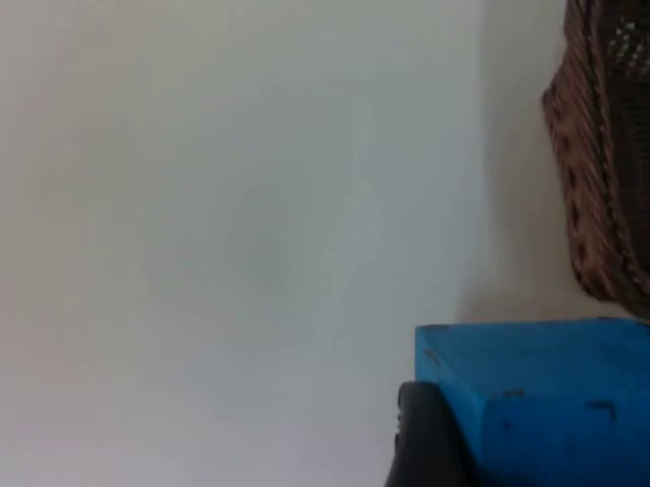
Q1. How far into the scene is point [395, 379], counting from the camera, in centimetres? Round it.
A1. about 32 centimetres

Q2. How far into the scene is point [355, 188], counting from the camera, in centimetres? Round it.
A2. about 34 centimetres

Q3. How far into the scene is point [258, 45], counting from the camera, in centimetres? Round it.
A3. about 35 centimetres

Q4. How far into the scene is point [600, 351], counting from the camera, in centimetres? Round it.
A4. about 11 centimetres

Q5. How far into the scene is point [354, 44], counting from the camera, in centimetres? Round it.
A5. about 36 centimetres

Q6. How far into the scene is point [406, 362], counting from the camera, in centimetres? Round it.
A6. about 32 centimetres

